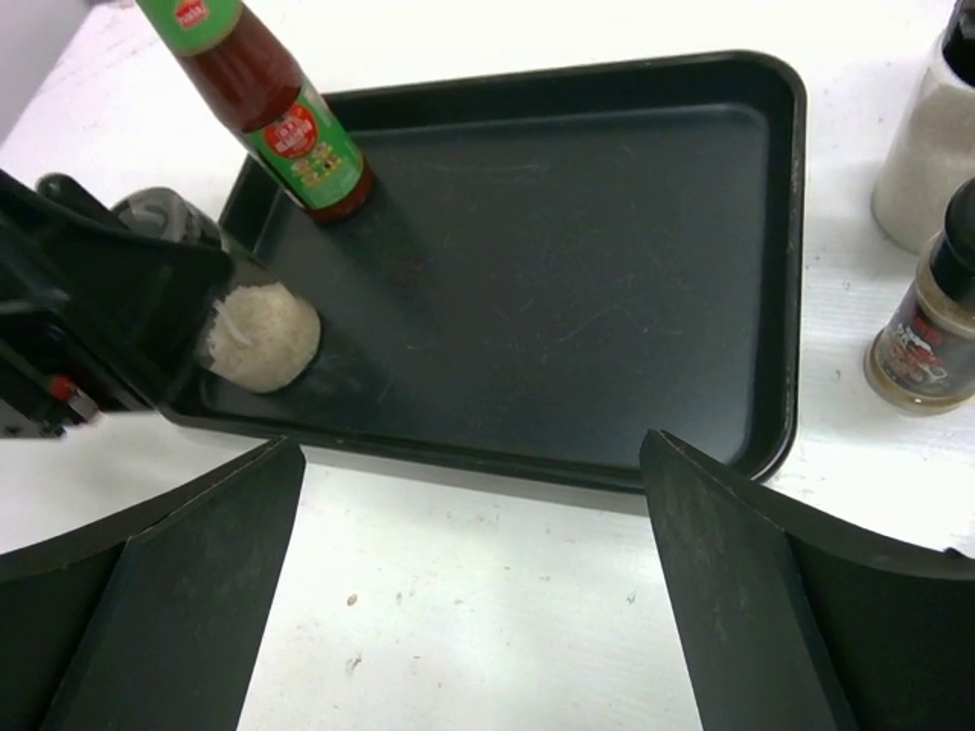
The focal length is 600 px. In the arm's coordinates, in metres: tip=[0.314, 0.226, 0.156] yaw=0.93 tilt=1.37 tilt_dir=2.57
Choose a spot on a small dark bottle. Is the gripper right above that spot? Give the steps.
Small dark bottle: at (922, 357)
Going straight down, the gripper lands at: (578, 550)
Error right in the image ≈ 0.136 m
Error up in the image ≈ 0.048 m
Image right, in the arm's axes = (cos(yaw), sin(yaw)) = (cos(0.93), sin(0.93)) = (0.598, 0.802)
Image up, in the arm's axes = (-sin(yaw), cos(yaw)) = (-0.802, 0.598)
Move = error right * image right + error up * image up = 0.136 * (0.598, 0.802) + 0.048 * (-0.802, 0.598) = (0.043, 0.138) m
Target = tip + move = (0.314, 0.226) + (0.043, 0.138) = (0.357, 0.364) m
Distance to move = sqrt(0.043^2 + 0.138^2) = 0.145 m
Lined up (within 0.02 m)? 0.145 >= 0.02, so no
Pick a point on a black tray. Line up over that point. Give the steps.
Black tray: at (564, 277)
Going straight down, the gripper lands at: (578, 550)
Error right in the image ≈ 0.005 m (measured in the arm's xy plane; from this camera angle, the point appears left of the landing spot)
Error up in the image ≈ 0.139 m
Image right, in the arm's axes = (cos(yaw), sin(yaw)) = (cos(0.93), sin(0.93)) = (0.598, 0.802)
Image up, in the arm's axes = (-sin(yaw), cos(yaw)) = (-0.802, 0.598)
Move = error right * image right + error up * image up = 0.005 * (0.598, 0.802) + 0.139 * (-0.802, 0.598) = (-0.108, 0.087) m
Target = tip + move = (0.314, 0.226) + (-0.108, 0.087) = (0.206, 0.313) m
Distance to move = sqrt((-0.108)^2 + 0.087^2) = 0.139 m
Lined up before moving (within 0.02 m)? 0.139 >= 0.02, so no
